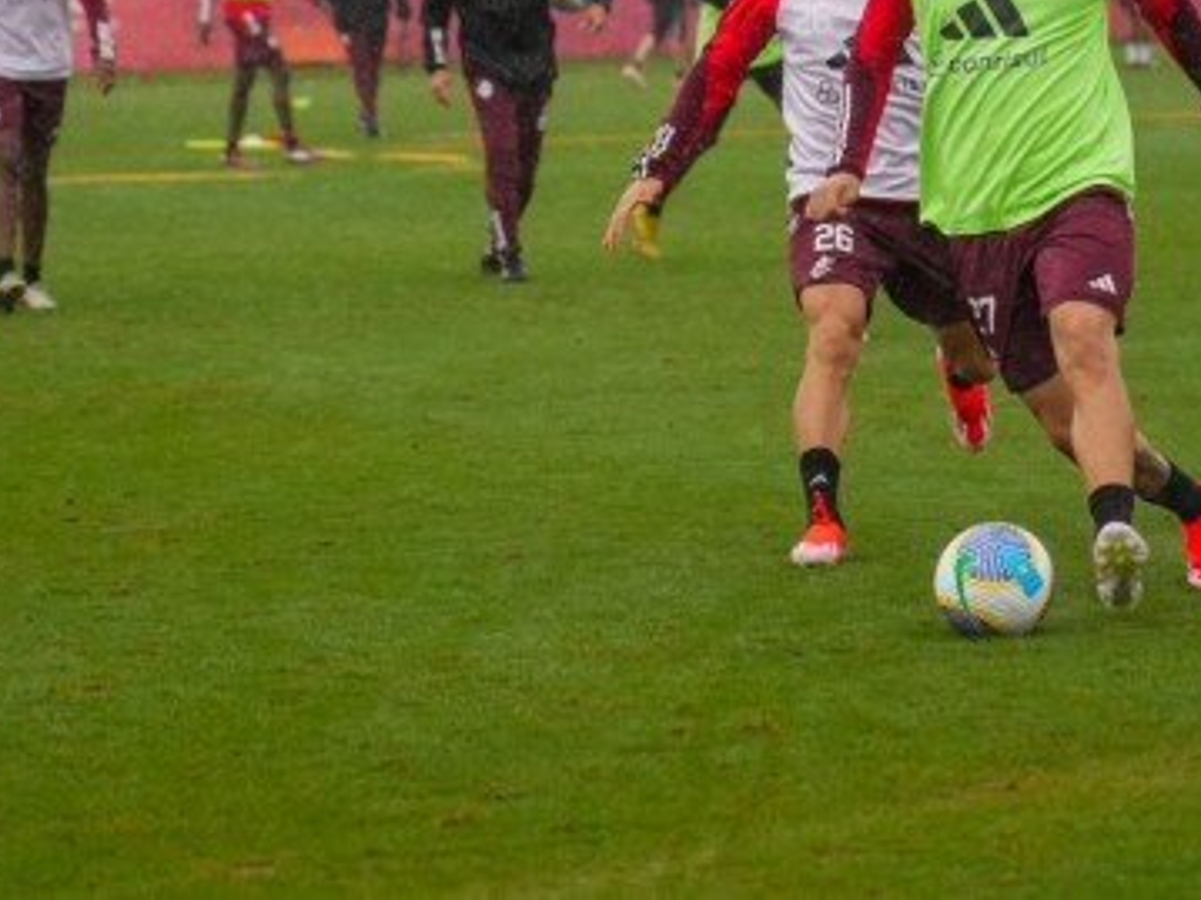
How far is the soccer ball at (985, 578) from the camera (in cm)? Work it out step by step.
Edge pixels: (932, 578), (1054, 578)
Physical size ≈ 29.8 cm
Apparent size = 1054 − 932 = 122 px
Focal length ≈ 3590 px
Depth = focal length × physical size ÷ apparent size = 3590 × 29.8 ÷ 122 = 876.9 cm
